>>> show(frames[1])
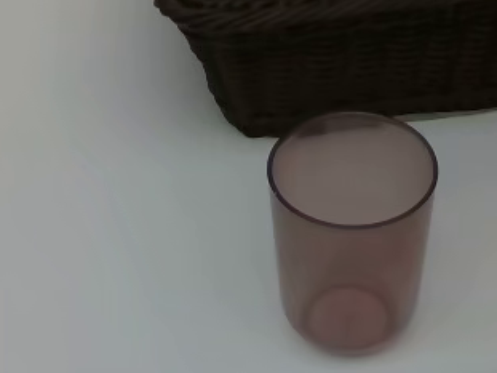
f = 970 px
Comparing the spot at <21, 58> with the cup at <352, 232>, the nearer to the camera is the cup at <352, 232>.
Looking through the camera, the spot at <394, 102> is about 54.9 centimeters away.
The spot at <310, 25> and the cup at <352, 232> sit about 14.5 centimeters from each other.
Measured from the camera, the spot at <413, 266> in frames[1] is 41.0 centimeters away.
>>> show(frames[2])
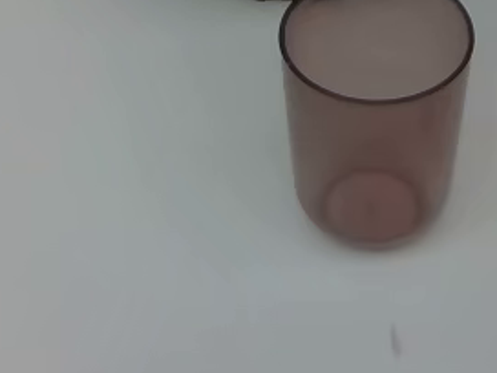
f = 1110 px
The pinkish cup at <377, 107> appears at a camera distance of 37.4 centimeters.
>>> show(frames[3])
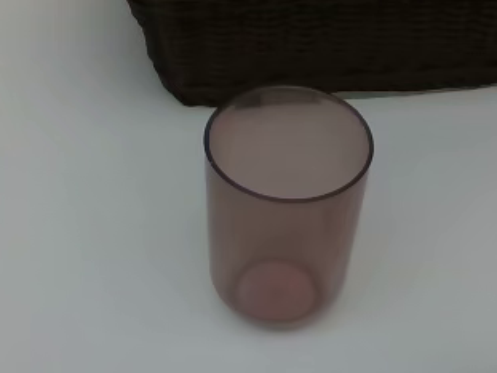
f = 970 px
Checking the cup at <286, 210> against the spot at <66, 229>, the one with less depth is the cup at <286, 210>.
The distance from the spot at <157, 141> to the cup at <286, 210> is 17.5 centimeters.
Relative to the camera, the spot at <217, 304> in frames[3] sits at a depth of 46.4 centimeters.
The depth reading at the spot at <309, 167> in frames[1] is 41.9 centimeters.
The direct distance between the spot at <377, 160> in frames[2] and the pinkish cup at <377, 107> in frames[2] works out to 3.1 centimeters.
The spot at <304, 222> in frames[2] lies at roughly 46.8 centimeters from the camera.
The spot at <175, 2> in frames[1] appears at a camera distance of 48.7 centimeters.
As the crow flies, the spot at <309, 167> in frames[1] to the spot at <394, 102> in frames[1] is 14.7 centimeters.
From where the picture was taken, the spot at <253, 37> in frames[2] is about 53.8 centimeters away.
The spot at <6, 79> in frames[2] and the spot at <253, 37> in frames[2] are 11.9 centimeters apart.
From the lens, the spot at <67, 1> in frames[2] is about 56.2 centimeters away.
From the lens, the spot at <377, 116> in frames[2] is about 37.7 centimeters away.
